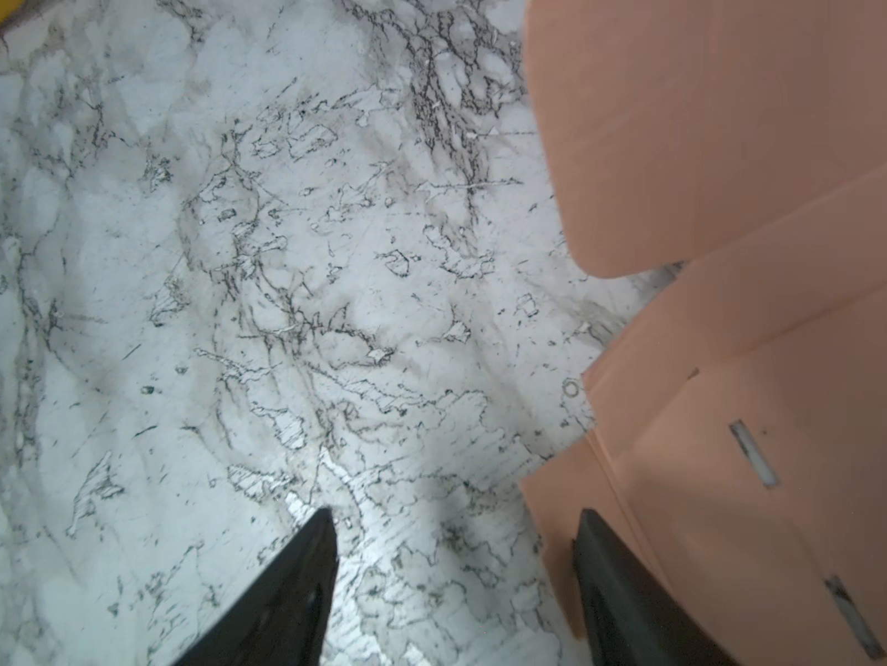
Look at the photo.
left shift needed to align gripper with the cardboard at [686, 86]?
Nope.
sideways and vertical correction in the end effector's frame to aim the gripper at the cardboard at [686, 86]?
4.4 cm right, then 9.4 cm up.
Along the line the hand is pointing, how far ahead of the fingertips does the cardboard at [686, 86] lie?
2.3 cm.
